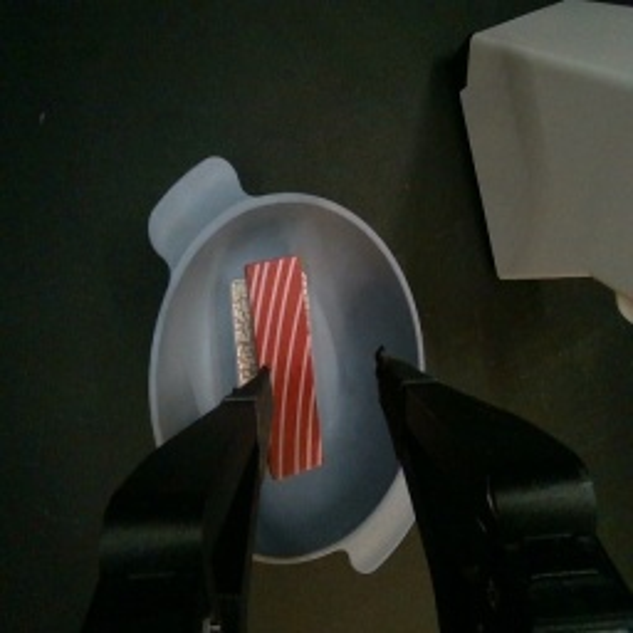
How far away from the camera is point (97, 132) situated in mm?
192

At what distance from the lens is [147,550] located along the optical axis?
6.9 centimetres

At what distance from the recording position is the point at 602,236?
0.172m

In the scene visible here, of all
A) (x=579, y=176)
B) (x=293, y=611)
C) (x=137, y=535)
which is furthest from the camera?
(x=293, y=611)

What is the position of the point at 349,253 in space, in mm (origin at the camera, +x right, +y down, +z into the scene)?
(16, -25, 199)

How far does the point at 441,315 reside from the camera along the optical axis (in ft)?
0.795

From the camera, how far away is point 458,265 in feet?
0.800

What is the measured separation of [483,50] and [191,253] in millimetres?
170

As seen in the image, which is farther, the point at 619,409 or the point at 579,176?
the point at 619,409

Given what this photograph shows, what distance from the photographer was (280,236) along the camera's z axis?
0.653 feet

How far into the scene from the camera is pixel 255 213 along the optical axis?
175 millimetres

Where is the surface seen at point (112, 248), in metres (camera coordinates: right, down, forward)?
(-0.104, -0.027, 0.196)

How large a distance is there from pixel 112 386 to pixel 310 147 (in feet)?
0.469

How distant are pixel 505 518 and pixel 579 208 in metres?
0.153

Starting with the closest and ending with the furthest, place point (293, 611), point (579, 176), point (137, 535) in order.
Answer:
point (137, 535), point (579, 176), point (293, 611)

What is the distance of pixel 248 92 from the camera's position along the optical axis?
208 mm

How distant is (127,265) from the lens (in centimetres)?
19.8

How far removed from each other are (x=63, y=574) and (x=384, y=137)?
0.249 m

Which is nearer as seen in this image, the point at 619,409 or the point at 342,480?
the point at 342,480

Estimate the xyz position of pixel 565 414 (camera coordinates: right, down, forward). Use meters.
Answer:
(0.173, 0.050, 0.269)

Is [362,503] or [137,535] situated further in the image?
[362,503]

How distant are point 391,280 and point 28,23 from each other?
7.77 inches

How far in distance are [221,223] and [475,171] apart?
160 millimetres
